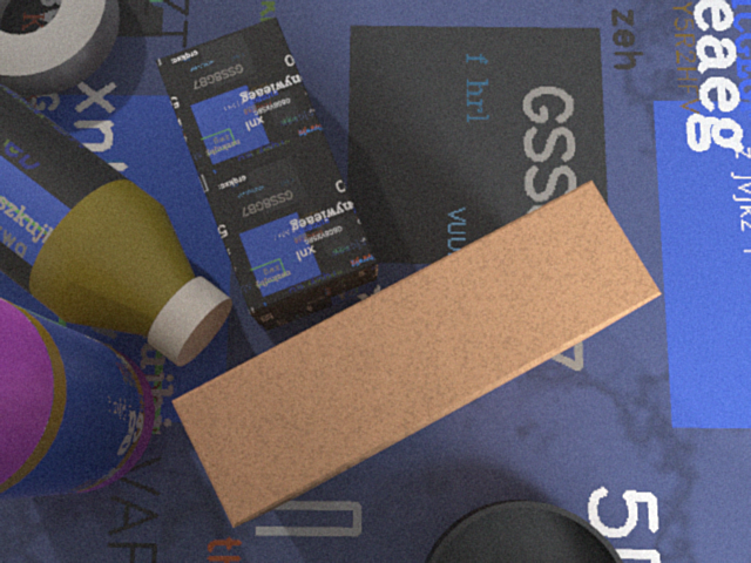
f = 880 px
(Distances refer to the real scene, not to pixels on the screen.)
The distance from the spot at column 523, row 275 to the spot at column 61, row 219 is 6.1 inches.
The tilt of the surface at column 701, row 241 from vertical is 90 degrees.
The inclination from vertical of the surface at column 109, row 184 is 41 degrees.
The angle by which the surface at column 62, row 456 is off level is 90 degrees.
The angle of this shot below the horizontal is 78 degrees.
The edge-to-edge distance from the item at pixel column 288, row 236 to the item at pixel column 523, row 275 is 0.7 inches.
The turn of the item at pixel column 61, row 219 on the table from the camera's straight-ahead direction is 53 degrees.
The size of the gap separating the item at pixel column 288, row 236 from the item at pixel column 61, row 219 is 0.2 inches.
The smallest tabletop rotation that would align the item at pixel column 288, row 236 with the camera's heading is 22 degrees.
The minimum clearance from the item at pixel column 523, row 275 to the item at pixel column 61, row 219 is 0.9 inches.
